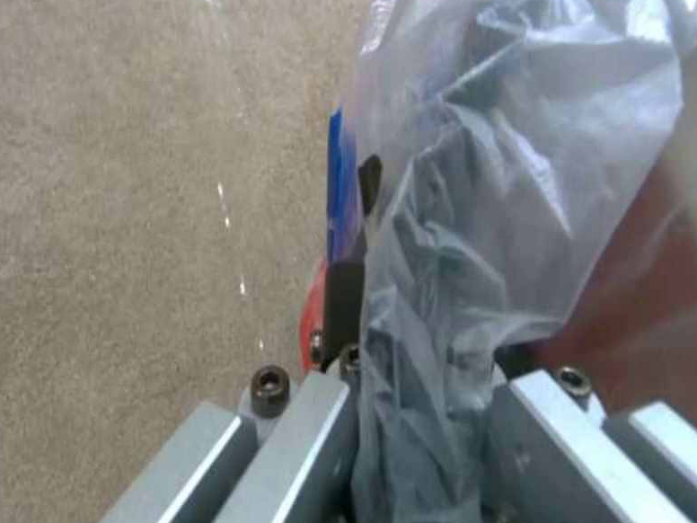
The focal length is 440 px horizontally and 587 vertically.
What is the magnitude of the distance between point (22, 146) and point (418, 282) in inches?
16.75

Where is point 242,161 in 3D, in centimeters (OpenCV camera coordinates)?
(-10.3, -7.4, 43.0)

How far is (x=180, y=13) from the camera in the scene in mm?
448

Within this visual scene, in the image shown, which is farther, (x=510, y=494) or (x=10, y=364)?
(x=10, y=364)

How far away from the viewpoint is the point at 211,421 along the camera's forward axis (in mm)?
82

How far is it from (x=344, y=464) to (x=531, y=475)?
3.6cm

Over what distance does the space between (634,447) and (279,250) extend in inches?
14.23

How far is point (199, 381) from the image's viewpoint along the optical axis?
37.9 centimetres

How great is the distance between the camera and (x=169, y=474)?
0.072 m

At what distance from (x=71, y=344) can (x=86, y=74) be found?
0.193 metres

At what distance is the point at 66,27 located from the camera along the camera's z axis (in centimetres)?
41.6

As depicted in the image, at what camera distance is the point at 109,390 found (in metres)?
0.361

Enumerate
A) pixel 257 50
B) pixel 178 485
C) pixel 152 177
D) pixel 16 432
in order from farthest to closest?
pixel 257 50, pixel 152 177, pixel 16 432, pixel 178 485

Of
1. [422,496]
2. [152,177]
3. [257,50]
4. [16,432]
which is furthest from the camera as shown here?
[257,50]

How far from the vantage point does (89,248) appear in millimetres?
378

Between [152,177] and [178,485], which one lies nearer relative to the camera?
[178,485]

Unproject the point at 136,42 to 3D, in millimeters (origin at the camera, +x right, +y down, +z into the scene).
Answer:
(-210, -163, 429)

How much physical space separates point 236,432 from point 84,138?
1.308ft

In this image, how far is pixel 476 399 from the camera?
0.304ft

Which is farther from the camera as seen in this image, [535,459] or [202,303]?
[202,303]

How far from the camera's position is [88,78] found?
409 mm

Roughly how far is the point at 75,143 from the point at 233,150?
139 mm

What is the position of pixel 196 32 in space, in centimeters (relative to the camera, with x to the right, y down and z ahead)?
(-15.7, -17.7, 44.7)
